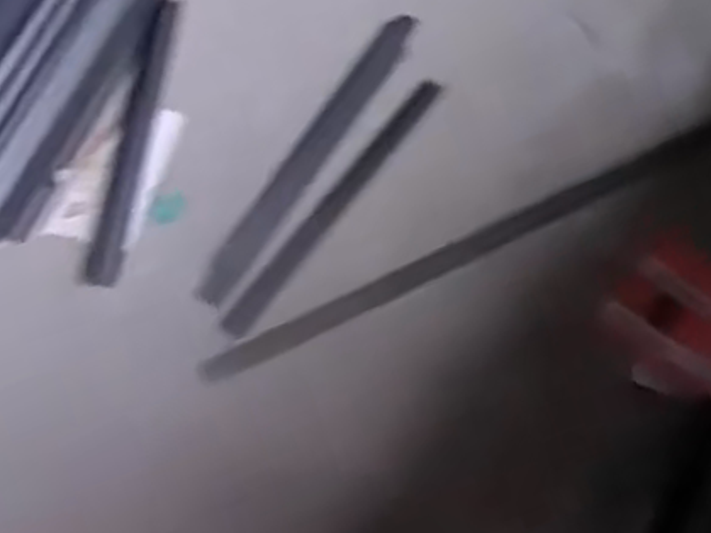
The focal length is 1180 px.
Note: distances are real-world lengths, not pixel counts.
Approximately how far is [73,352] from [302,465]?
1.051 ft

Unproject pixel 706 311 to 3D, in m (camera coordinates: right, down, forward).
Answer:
(0.428, 0.055, 1.413)

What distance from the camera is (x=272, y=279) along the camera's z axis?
59.44 inches

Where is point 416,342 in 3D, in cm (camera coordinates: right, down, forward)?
(7.7, 9.5, 147.8)

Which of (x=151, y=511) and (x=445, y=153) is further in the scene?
(x=445, y=153)

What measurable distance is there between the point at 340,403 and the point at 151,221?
13.56 inches

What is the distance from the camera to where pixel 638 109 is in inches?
59.93

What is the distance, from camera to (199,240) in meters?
1.529

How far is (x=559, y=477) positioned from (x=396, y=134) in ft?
1.660

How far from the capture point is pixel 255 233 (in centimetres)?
152.9

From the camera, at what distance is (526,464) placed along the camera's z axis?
1.388 metres

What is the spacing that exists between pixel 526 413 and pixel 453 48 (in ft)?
1.684

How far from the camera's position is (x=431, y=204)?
1536 mm

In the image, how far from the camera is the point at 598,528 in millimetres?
1324

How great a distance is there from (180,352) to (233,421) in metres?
0.111

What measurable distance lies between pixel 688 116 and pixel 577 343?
13.14 inches

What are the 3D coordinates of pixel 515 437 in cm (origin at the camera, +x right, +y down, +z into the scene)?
(19.2, 20.6, 140.7)

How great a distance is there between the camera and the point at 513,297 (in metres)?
1.477

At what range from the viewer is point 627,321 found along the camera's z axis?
1.431 m
